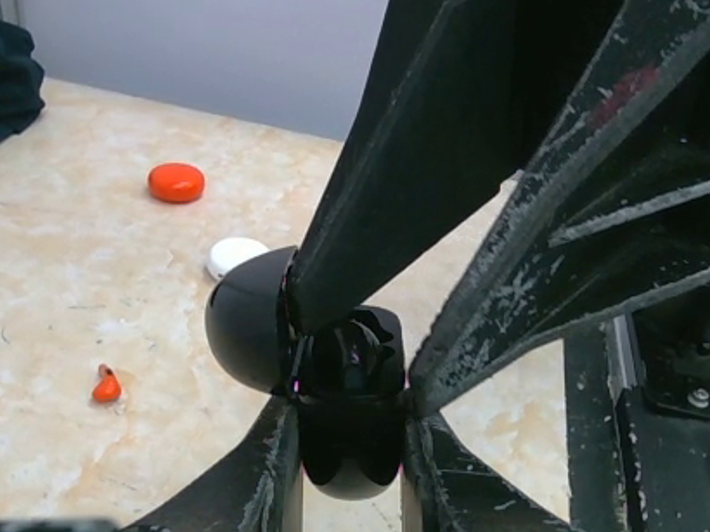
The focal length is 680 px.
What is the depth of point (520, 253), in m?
0.107
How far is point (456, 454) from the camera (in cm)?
10.7
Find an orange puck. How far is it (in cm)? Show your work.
Pixel: (172, 181)
Opposite edges: (148, 182), (203, 182)
Apparent size = 203 - 148 = 55 px
Physical size ~ 4.7 cm
Distance = focal length * physical size / apparent size = 680 * 4.7 / 55 = 58.1 cm
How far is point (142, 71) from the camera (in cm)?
83.0
